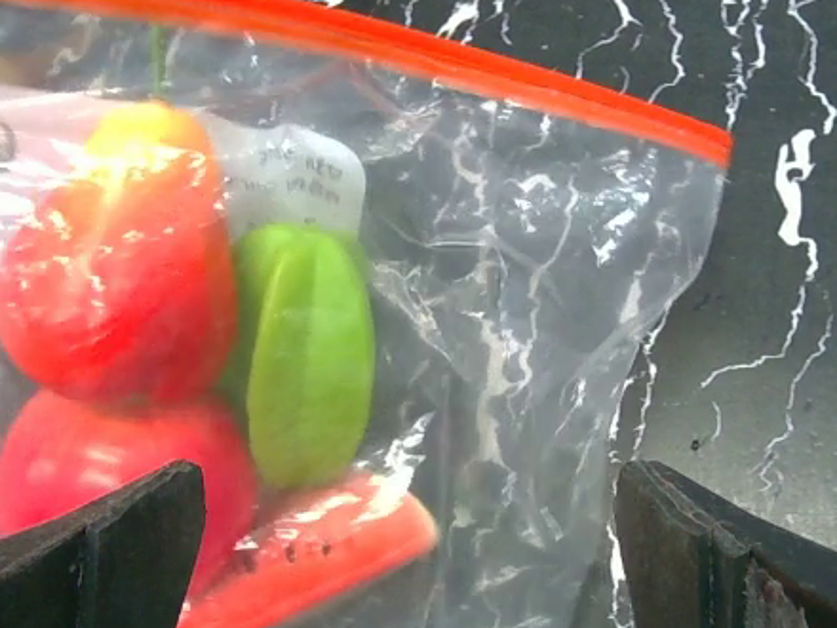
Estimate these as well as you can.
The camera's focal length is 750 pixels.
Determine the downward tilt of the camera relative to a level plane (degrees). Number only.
61
